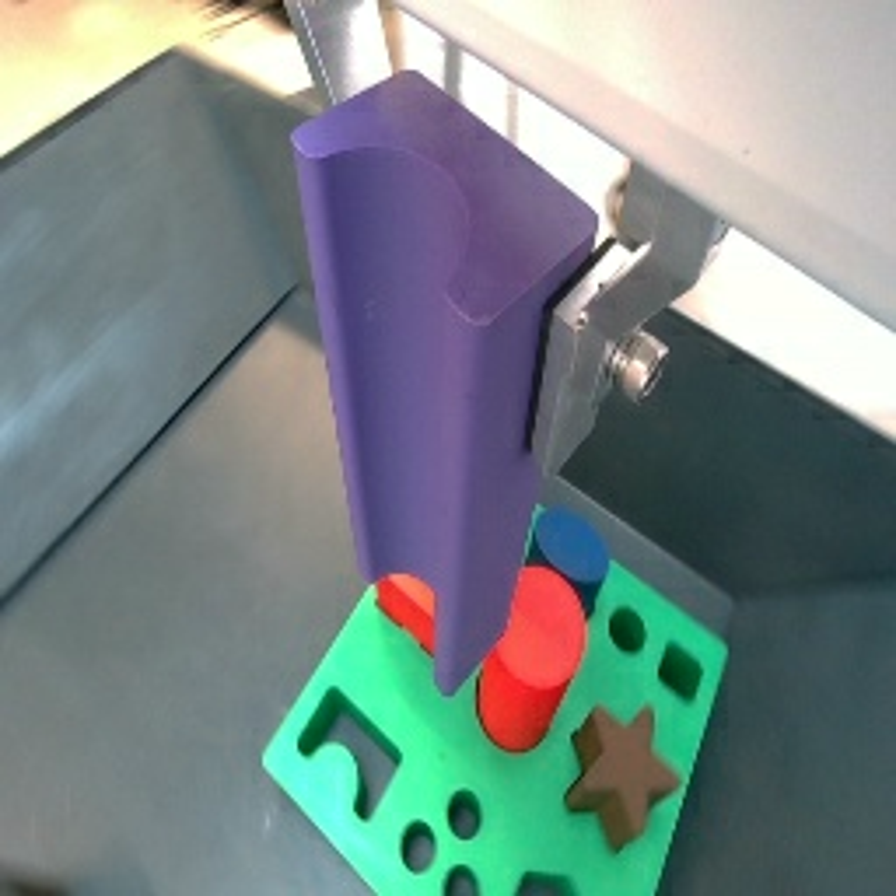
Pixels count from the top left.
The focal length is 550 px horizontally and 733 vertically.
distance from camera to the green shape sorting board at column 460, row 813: 36.1 cm
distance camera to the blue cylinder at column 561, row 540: 36.1 cm
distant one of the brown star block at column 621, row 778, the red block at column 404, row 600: the red block
